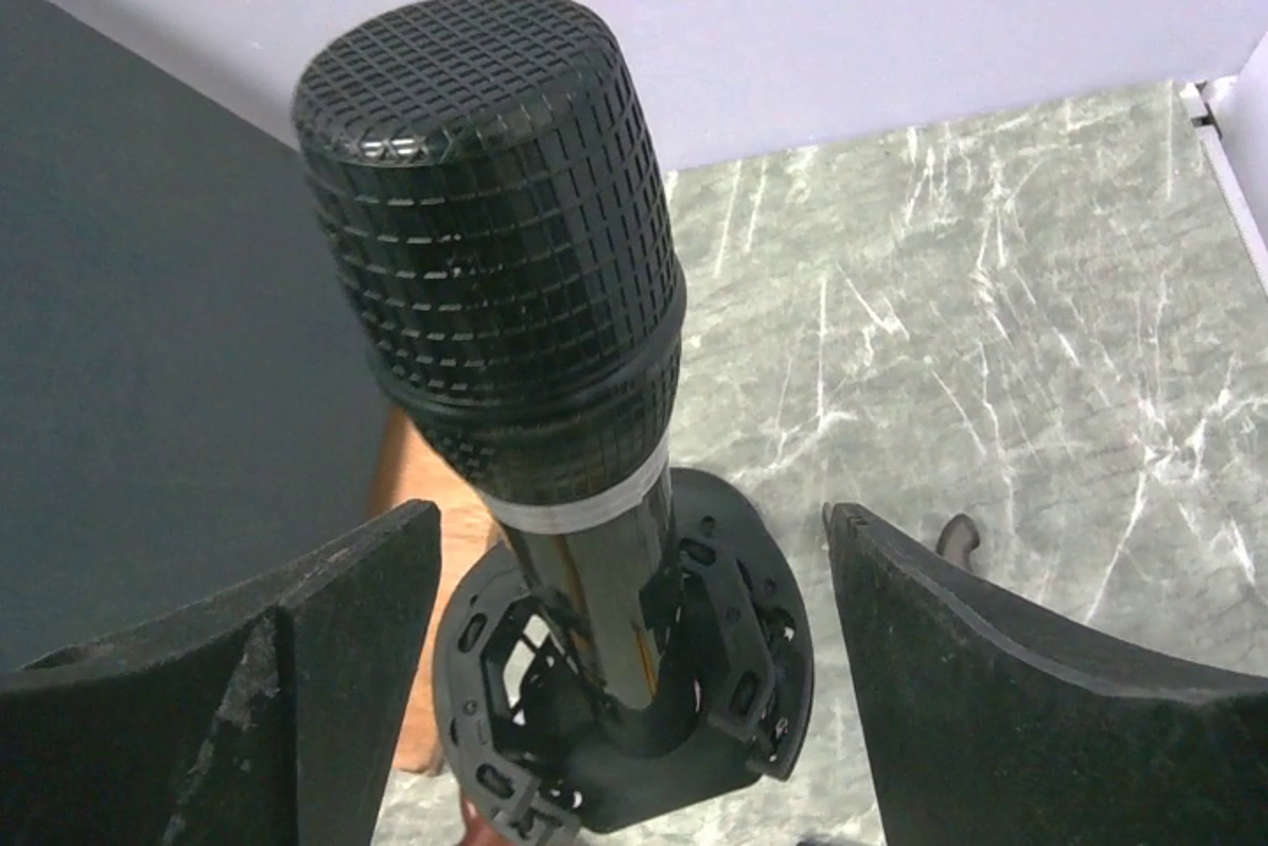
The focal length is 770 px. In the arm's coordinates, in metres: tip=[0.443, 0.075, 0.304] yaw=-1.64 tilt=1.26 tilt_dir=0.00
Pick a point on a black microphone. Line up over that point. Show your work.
Black microphone: at (467, 106)
Going straight down, the gripper lands at: (630, 515)
Gap right in the image: about 0.006 m (as if seen from straight overhead; perspective puts the point's pixel left of the landing spot)
Gap up in the image: about 0.016 m
Image right, in the arm's axes = (cos(yaw), sin(yaw)) = (cos(-1.64), sin(-1.64)) = (-0.069, -0.998)
Image up, in the arm's axes = (-sin(yaw), cos(yaw)) = (0.998, -0.069)
Move = gap right * image right + gap up * image up = 0.006 * (-0.069, -0.998) + 0.016 * (0.998, -0.069) = (0.016, -0.007) m
Goal = tip + move = (0.443, 0.075) + (0.016, -0.007) = (0.459, 0.068) m
Distance to move = sqrt(0.016^2 + (-0.007)^2) = 0.017 m
Lined up to begin with (within 0.02 m)? 0.017 < 0.02, so yes
